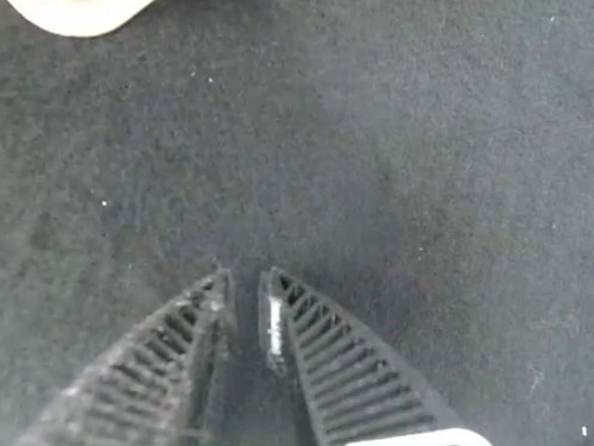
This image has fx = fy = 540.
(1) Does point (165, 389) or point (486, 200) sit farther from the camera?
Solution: point (486, 200)
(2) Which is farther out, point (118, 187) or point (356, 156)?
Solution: point (356, 156)
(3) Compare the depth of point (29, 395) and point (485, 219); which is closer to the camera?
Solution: point (29, 395)
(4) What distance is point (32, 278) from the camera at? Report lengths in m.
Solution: 0.133
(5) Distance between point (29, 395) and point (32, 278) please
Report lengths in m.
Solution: 0.028
